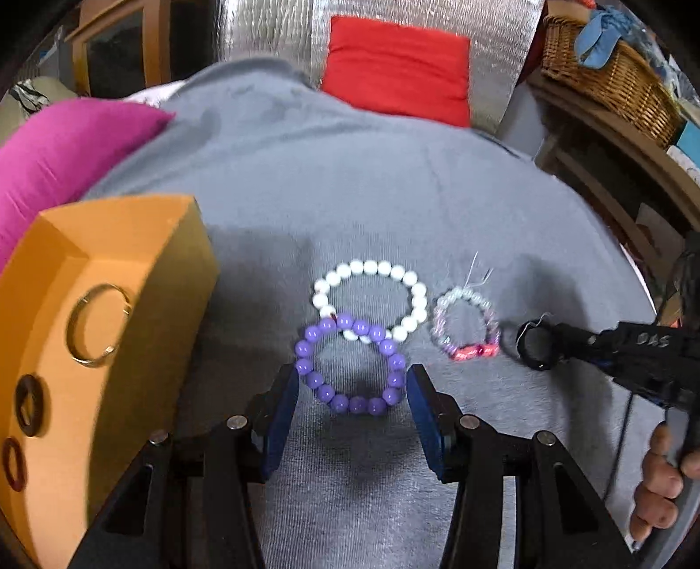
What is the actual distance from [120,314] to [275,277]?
0.370 ft

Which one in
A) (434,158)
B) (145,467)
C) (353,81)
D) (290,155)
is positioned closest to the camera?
(145,467)

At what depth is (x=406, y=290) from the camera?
17.7 cm

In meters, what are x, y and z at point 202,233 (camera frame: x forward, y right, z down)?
(0.131, -0.080, -0.029)

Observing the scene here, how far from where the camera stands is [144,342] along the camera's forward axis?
0.281 feet

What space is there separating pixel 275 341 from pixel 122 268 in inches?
5.52

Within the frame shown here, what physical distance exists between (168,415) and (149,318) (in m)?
0.052

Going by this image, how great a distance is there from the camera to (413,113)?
546mm

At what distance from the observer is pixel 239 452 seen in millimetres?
62

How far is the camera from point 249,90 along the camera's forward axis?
0.348 meters

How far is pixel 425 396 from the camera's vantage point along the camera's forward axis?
0.090m

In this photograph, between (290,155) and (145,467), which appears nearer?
(145,467)

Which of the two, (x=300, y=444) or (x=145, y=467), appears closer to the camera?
(x=145, y=467)

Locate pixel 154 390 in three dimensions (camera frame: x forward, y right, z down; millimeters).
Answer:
(91, -87, 45)

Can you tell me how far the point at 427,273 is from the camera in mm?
188

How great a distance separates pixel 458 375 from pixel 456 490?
0.067m

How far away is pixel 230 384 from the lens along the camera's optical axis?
0.421 feet

